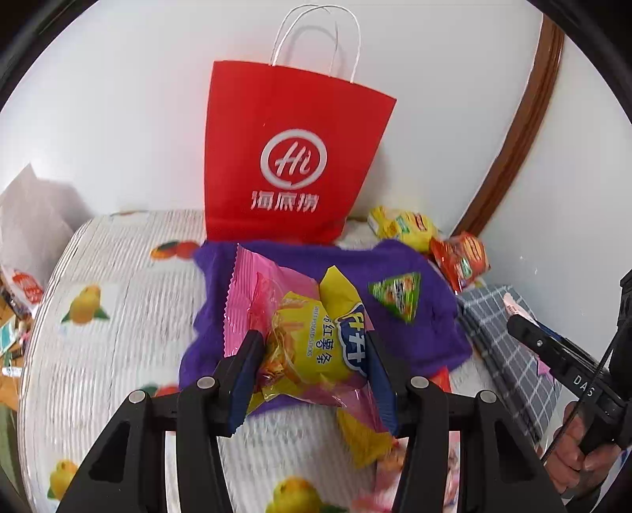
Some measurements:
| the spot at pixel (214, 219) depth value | 32.8 cm |
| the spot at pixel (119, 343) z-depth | 20.8 cm |
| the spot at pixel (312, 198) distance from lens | 33.6 cm |
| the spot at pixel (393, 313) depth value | 33.9 cm |
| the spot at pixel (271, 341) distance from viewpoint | 10.6 cm |
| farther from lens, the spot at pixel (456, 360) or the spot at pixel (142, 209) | The spot at pixel (142, 209) |
